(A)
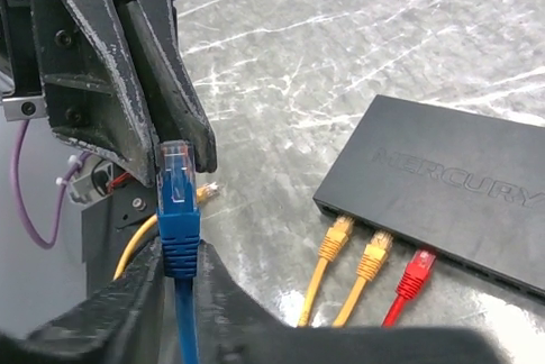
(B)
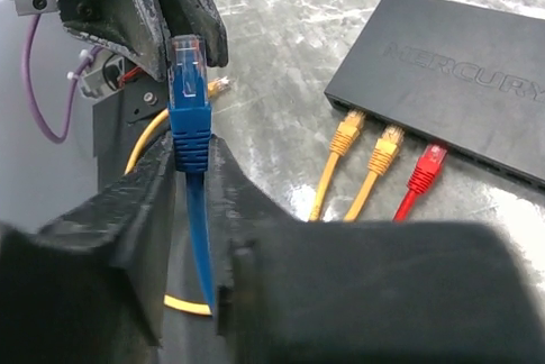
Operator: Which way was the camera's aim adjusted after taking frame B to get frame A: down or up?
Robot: up
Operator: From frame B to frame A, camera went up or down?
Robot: up
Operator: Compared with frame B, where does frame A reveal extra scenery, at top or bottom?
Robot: top
